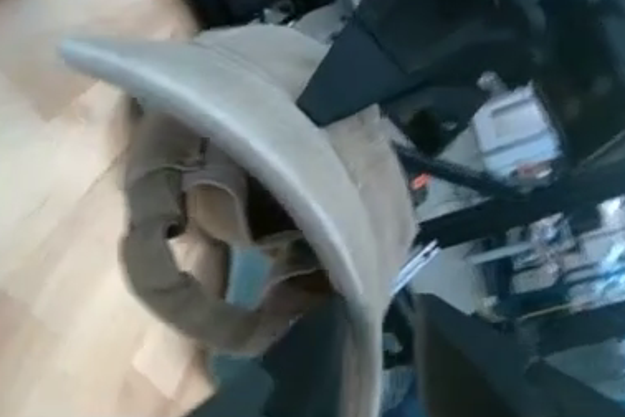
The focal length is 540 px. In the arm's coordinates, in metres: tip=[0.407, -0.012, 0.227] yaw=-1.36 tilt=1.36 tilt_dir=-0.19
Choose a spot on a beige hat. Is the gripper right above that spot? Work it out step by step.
Beige hat: pixel (286, 187)
Going straight down, the gripper lands at: (362, 328)
Error right in the picture ≈ -0.025 m
Error up in the picture ≈ 0.020 m
Picture right, in the arm's axes = (cos(yaw), sin(yaw)) = (cos(-1.36), sin(-1.36)) = (0.209, -0.978)
Picture up, in the arm's axes = (-sin(yaw), cos(yaw)) = (0.978, 0.209)
Move = error right * picture right + error up * picture up = -0.025 * (0.209, -0.978) + 0.020 * (0.978, 0.209) = (0.014, 0.029) m
Goal = tip + move = (0.407, -0.012) + (0.014, 0.029) = (0.421, 0.017) m
Length of the move = sqrt(0.014^2 + 0.029^2) = 0.032 m
Lined up (within 0.02 m)? 0.032 >= 0.02, so no
